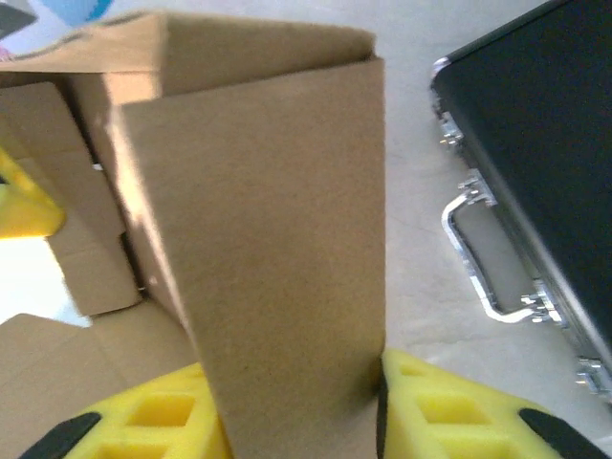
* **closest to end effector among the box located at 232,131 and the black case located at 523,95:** the box
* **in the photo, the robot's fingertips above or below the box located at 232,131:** below
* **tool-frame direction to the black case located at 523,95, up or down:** up
